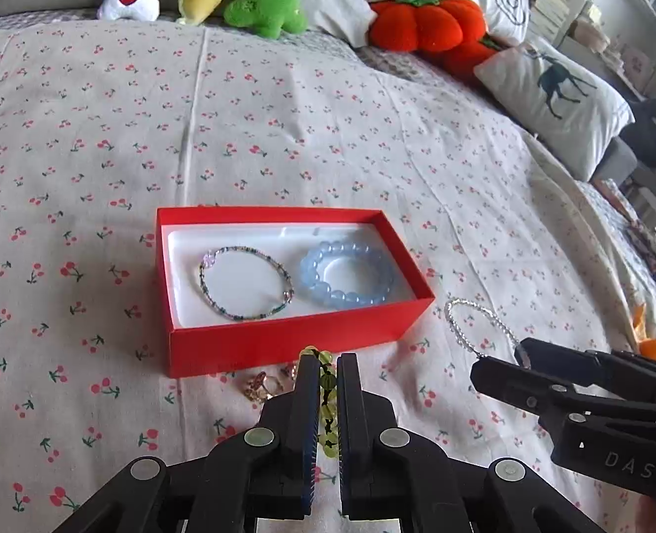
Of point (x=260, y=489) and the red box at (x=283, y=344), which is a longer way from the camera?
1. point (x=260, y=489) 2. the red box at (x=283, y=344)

2.

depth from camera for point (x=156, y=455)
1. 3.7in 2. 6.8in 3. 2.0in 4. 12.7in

2.

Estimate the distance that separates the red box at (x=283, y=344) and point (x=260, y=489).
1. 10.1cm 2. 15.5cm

2.

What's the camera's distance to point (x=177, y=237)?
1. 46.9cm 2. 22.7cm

2.

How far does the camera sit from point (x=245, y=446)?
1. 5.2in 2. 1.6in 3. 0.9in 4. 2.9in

4.

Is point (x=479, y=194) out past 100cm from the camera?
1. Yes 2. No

2.

